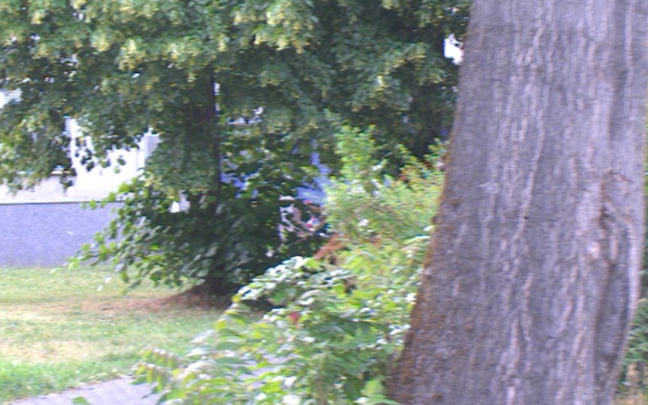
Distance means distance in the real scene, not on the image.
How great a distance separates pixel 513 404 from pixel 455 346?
0.24m

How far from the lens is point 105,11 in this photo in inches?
853

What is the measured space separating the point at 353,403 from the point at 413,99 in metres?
15.0

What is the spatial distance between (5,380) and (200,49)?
6.92 meters

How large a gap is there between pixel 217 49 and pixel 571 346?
14949mm

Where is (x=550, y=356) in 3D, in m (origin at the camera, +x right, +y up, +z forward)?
(0.58, -0.39, 6.78)

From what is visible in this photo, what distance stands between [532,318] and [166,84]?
15678 millimetres

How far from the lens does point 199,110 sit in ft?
74.6

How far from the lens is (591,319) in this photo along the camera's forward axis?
22.4 ft

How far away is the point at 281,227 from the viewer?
24.9 metres

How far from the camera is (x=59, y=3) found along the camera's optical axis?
22121 mm

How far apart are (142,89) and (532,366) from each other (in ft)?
52.2

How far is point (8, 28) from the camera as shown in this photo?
22.3m

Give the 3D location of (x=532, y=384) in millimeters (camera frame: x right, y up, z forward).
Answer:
(540, -468, 6809)

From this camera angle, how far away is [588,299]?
22.2ft

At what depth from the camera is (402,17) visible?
22.7 m

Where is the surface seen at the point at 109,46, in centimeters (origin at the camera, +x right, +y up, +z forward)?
(-189, 136, 2296)

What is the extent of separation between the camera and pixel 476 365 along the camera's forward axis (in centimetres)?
686
